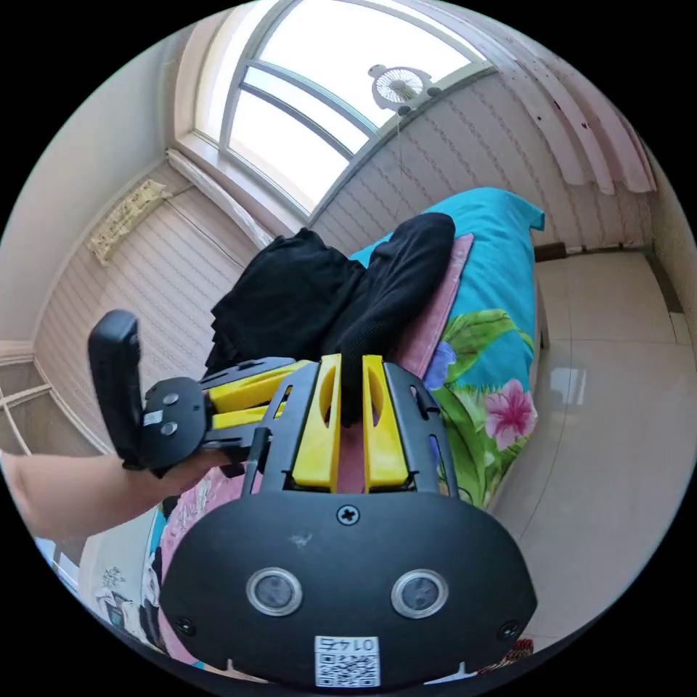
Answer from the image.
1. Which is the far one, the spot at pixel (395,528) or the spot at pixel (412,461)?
The spot at pixel (412,461).
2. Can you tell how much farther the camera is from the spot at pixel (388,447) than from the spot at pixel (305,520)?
2.5 centimeters.
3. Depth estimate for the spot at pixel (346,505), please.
4.6 centimeters.
